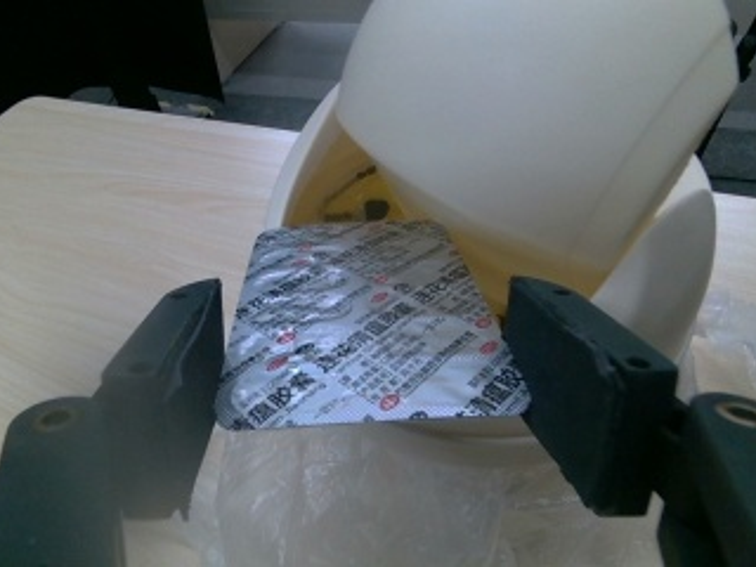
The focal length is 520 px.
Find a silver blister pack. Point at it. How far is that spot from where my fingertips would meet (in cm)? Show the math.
Where the fingertips would meet: pixel (361, 313), depth ~ 11.2 cm
Silver blister pack: pixel (365, 343), depth ~ 9.3 cm
Ahead = object depth - fingertip depth = 9.3 - 11.2 = -1.9 cm
Right of the fingertips ~ -0.1 cm
Down from the fingertips ~ 0.4 cm
Distance = sqrt(ahead**2 + right**2 + down**2) = sqrt((-1.9)**2 + (-0.1)**2 + 0.4**2) = 1.9 cm
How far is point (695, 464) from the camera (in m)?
0.060
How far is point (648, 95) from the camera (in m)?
0.113
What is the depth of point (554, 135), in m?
0.118
